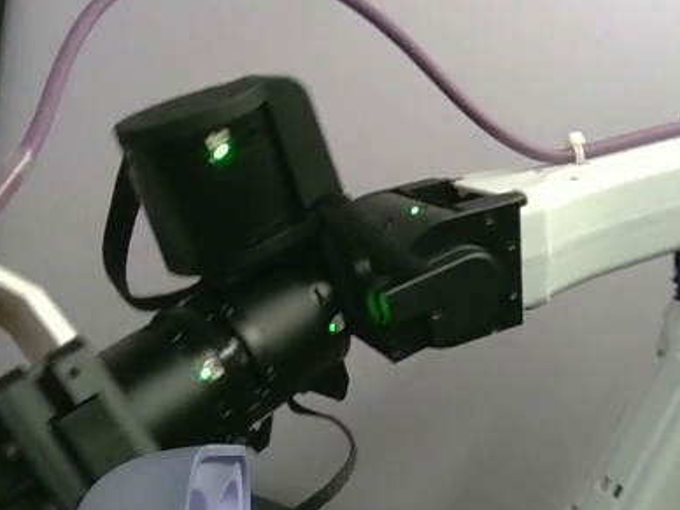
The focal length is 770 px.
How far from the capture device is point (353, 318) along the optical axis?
300 millimetres

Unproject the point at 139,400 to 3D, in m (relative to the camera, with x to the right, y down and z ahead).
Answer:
(-0.067, 0.048, 0.248)

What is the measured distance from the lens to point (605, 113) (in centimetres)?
71.7

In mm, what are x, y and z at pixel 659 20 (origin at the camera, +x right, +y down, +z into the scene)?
(282, -206, 701)

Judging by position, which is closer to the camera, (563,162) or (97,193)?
(563,162)

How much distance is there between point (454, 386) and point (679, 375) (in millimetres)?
354

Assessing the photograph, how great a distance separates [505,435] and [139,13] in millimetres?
590

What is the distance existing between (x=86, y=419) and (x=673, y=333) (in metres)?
0.349

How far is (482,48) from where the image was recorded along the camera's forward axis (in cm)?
74.4

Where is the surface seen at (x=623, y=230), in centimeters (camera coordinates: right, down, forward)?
(12.9, -1.1, 35.5)

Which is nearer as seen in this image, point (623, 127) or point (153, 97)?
point (623, 127)

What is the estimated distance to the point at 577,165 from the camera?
35.7 centimetres

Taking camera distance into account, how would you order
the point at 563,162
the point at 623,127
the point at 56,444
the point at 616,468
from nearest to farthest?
the point at 56,444, the point at 563,162, the point at 616,468, the point at 623,127

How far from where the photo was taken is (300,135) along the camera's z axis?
0.933ft

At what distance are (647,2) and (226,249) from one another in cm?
57.5

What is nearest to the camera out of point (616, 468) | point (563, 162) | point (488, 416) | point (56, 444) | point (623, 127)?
point (56, 444)

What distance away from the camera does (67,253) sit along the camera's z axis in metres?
0.888

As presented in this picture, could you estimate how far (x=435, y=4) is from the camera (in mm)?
754

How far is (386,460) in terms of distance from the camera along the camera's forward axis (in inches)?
31.29

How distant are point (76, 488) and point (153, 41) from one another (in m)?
0.698

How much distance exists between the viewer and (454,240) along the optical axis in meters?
0.302

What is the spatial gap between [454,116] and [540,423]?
12.35 inches

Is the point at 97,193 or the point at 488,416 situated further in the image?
the point at 97,193
